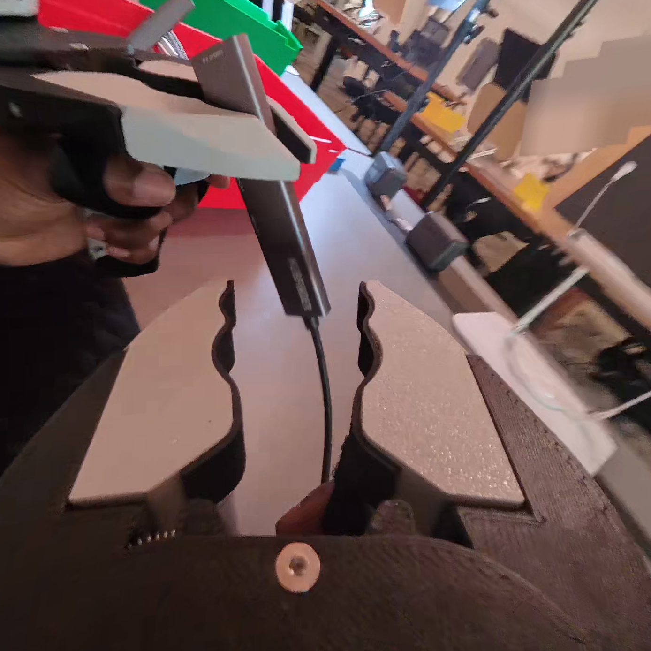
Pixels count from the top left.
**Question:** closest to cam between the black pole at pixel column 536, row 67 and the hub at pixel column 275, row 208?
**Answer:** the hub

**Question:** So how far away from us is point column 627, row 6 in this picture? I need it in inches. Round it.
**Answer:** approximately 146 inches

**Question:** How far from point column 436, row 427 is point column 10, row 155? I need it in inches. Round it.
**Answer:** approximately 7 inches

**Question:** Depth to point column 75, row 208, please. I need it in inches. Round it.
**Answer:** approximately 7 inches

